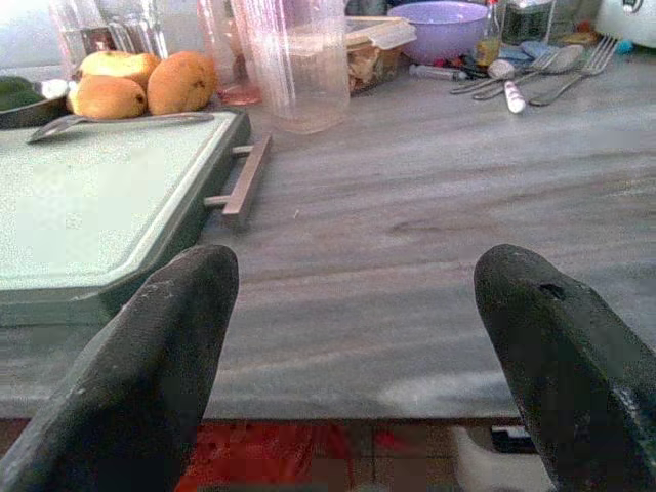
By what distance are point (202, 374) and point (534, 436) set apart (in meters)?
0.062

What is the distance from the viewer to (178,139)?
1.188 ft

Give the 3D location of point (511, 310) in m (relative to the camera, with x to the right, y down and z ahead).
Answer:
(0.037, 0.013, 0.084)

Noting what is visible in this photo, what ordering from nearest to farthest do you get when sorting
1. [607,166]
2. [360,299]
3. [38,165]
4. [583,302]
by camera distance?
[583,302], [360,299], [607,166], [38,165]

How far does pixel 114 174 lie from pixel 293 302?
7.74 inches

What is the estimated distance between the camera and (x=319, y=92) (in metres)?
0.398

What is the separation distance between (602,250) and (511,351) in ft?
0.576

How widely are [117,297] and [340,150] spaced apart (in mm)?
221

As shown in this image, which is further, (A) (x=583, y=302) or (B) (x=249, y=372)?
(B) (x=249, y=372)

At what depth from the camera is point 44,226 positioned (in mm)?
261

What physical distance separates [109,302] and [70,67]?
0.618 m

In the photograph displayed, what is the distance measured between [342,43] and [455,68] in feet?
0.613

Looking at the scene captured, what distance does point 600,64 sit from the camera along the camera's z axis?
0.476 meters

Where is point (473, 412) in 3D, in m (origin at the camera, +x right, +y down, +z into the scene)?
(0.055, 0.065, 0.159)

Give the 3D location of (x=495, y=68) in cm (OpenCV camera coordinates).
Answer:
(19.7, -20.7, 48.9)

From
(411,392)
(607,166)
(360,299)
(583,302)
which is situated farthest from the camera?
(607,166)

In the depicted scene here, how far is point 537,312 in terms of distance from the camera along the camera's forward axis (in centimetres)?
7.5

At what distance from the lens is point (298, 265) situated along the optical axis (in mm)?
236

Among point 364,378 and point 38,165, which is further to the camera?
point 38,165

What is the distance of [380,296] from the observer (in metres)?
0.209

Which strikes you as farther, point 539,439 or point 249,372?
point 249,372

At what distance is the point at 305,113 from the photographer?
39.8 cm

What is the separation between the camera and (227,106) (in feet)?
1.595
